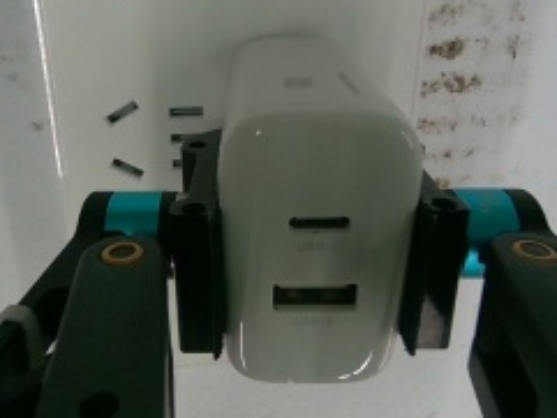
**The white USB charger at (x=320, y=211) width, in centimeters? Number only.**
2.9

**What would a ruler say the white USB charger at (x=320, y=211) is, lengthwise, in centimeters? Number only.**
6.9

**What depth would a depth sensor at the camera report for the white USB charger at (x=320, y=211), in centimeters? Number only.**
7.5

